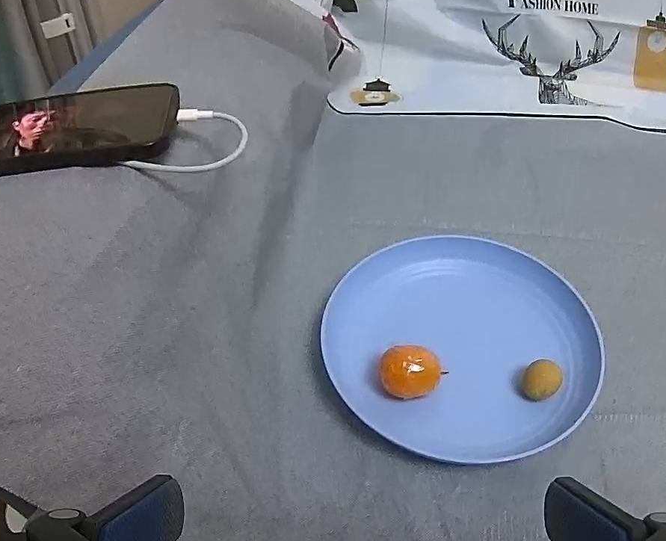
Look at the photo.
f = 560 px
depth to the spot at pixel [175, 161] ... 33.3 cm.
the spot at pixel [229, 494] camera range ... 27.0 cm.
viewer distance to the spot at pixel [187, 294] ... 32.1 cm.
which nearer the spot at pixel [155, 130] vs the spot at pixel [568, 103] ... The spot at pixel [155, 130].
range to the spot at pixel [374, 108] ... 64.5 cm.
